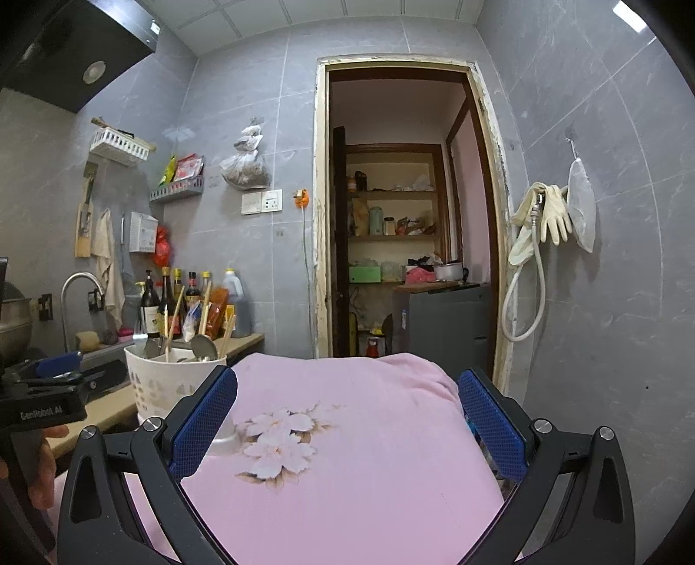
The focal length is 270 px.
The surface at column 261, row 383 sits 0.51 m from the camera.
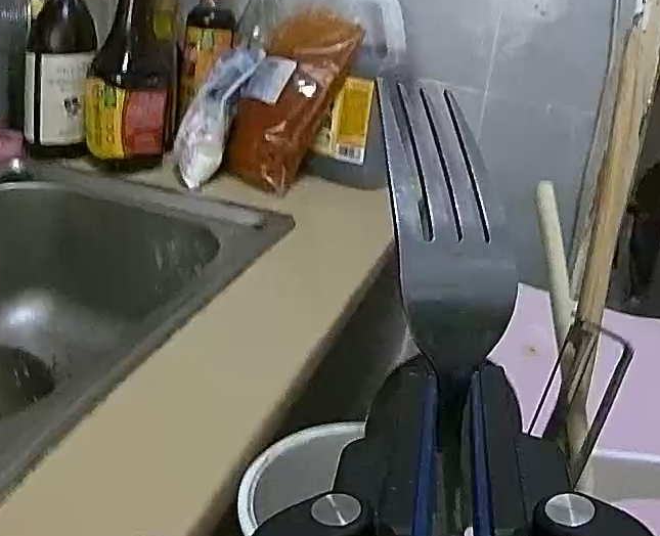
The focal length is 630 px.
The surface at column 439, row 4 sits 0.69 m from the camera.
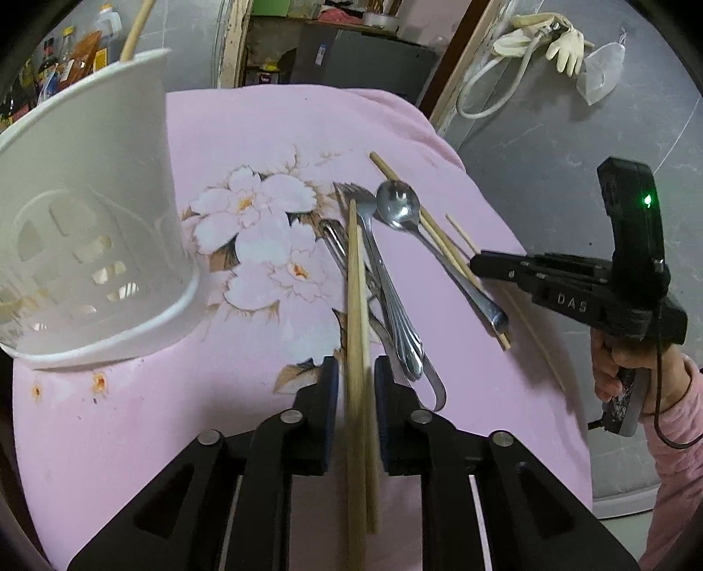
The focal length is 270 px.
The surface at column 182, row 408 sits 0.11 m from the camera.
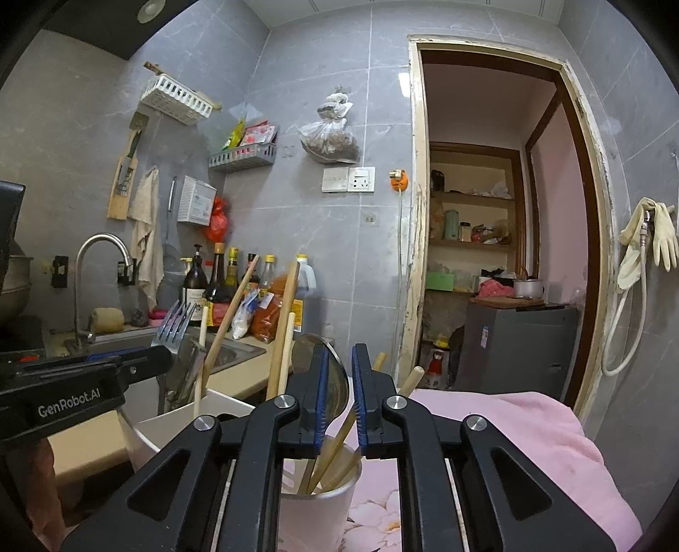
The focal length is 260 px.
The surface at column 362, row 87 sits 0.77 m from the camera.
